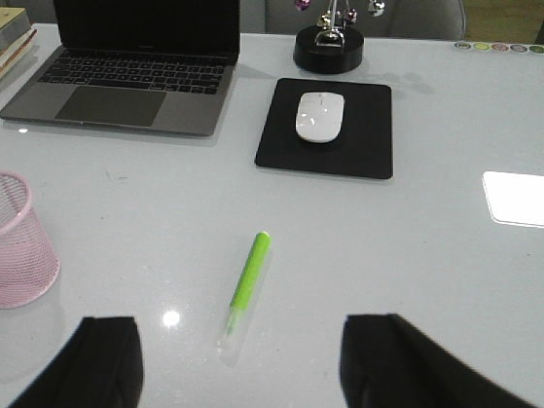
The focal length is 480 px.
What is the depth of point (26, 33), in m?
0.792
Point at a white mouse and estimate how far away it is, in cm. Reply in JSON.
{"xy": [320, 109], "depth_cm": 62.3}
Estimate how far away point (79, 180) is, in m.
0.582
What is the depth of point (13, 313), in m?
0.456
